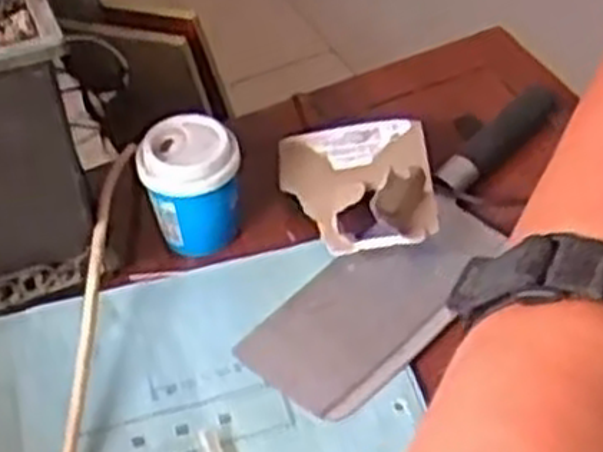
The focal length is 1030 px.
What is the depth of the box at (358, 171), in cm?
66.7
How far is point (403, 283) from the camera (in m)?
0.64
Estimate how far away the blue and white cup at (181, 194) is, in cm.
64.6
